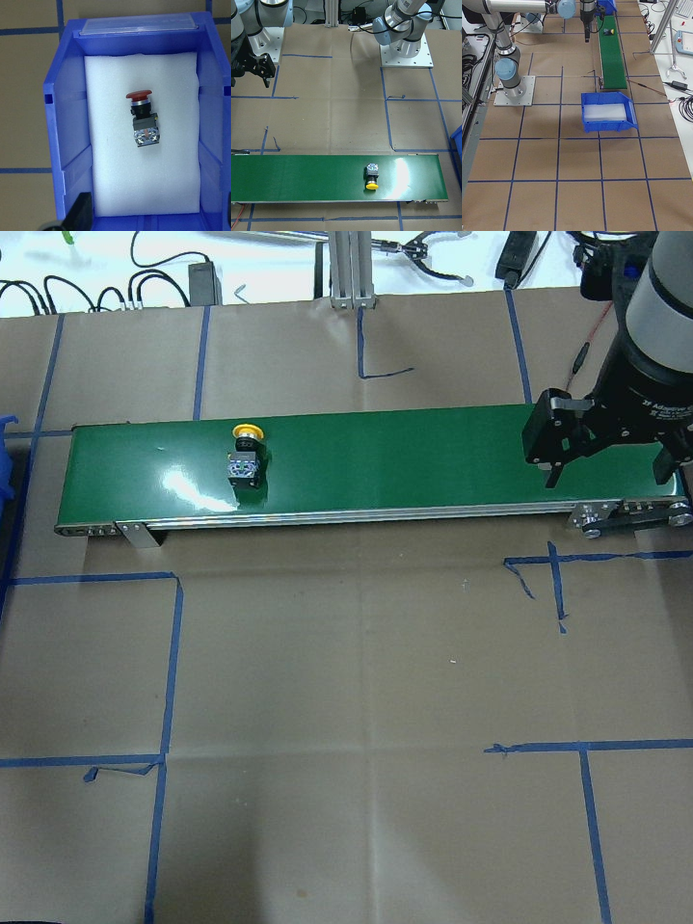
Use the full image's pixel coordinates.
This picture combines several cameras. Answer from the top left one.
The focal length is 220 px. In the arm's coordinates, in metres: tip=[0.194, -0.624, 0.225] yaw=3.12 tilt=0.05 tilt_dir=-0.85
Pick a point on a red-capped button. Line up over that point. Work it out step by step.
Red-capped button: at (143, 121)
Spot straight below the gripper: (157, 143)
Gap right in the image ≈ -0.020 m
Gap up in the image ≈ 0.038 m
Image right, in the arm's axes = (cos(yaw), sin(yaw)) = (cos(3.12), sin(3.12)) = (-1.000, 0.022)
Image up, in the arm's axes = (-sin(yaw), cos(yaw)) = (-0.022, -1.000)
Move = gap right * image right + gap up * image up = -0.020 * (-1.000, 0.022) + 0.038 * (-0.022, -1.000) = (0.019, -0.038) m
New position = tip + move = (0.194, -0.624) + (0.019, -0.038) = (0.213, -0.662) m
Length of the move = sqrt(0.019^2 + (-0.038)^2) = 0.042 m
Already lined up (within 0.02 m)? 0.042 >= 0.02, so no
